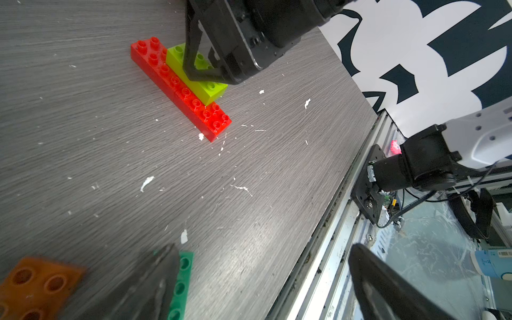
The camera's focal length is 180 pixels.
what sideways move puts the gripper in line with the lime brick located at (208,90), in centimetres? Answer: 5.7 centimetres to the left
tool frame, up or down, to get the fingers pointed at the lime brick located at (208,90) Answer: Up
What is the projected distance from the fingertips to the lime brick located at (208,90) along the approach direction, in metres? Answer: Approx. 0.146 metres
